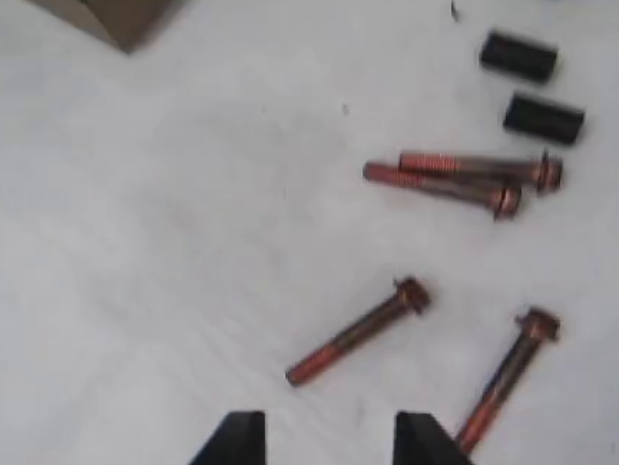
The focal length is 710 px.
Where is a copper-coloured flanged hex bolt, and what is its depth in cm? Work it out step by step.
Position in the image: (411, 299)
Opposite edges: (289, 369), (423, 288)
Span in pixels = sqrt((423 - 289)^2 + (369 - 288)^2) = 157 px
Actual span ≈ 7.2 cm
Depth = focal length * actual span / span in pixels = 710 * 7.2 / 157 = 32.6 cm
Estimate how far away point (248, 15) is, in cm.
40.2
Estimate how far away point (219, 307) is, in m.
0.35
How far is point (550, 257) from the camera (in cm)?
33.9
